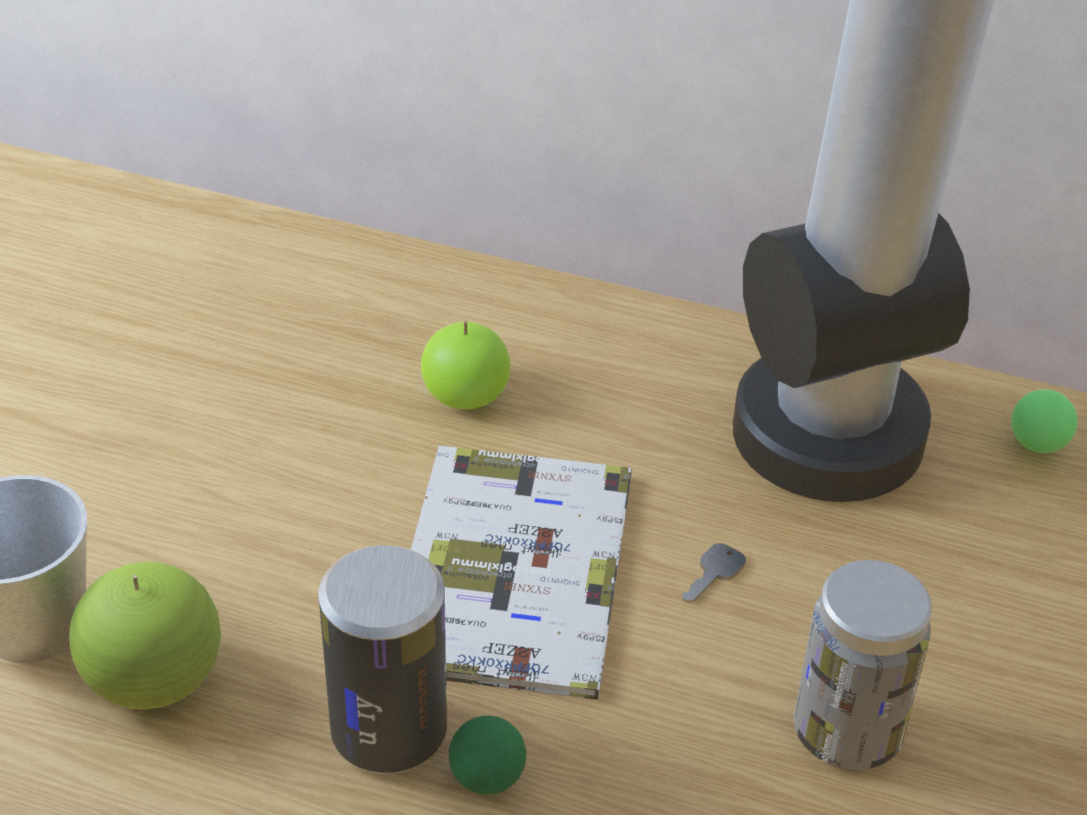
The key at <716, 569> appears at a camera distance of 43.4 in.
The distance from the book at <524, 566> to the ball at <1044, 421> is 14.2 in.
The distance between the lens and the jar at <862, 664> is 36.6 in.
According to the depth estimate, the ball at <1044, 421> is 45.9 in from the camera.
